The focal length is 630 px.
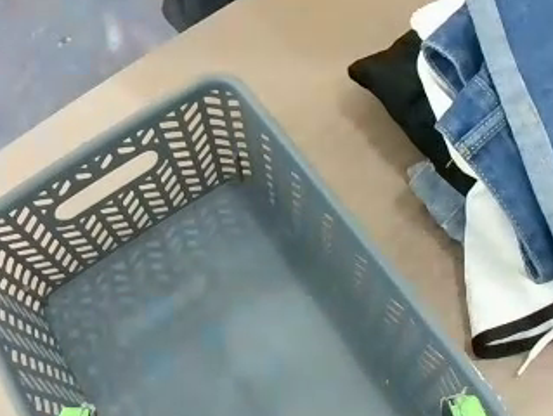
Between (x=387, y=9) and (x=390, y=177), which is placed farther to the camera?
(x=387, y=9)

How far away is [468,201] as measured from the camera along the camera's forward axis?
0.421 m

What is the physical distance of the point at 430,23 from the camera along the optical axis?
1.506ft

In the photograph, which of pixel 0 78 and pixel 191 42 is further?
pixel 0 78

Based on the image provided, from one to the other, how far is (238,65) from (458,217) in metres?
0.249

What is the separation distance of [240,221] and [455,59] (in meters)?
0.208

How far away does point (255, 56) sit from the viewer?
0.576 meters

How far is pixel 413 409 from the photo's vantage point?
422mm

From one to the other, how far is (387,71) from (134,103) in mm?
234

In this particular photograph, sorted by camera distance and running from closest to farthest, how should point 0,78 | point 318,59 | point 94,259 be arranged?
1. point 94,259
2. point 318,59
3. point 0,78

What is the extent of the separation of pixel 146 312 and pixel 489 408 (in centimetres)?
27.0

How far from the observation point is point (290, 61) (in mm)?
570

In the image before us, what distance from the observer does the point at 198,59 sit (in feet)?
1.899

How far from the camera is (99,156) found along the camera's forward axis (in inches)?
15.94

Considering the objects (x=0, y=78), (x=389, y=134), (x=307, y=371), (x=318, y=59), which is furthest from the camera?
(x=0, y=78)

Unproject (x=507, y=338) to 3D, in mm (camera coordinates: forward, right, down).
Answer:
(418, 164, 92)

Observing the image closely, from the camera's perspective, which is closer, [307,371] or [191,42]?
[307,371]

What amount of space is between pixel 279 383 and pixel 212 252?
117 mm

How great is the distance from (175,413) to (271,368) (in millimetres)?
77

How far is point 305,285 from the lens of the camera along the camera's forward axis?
0.470m

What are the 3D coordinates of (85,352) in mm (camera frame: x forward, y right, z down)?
(460, -147, 112)

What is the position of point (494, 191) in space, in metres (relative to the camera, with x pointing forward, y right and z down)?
(0.390, 0.141, -0.011)

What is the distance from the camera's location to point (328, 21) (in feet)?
1.924
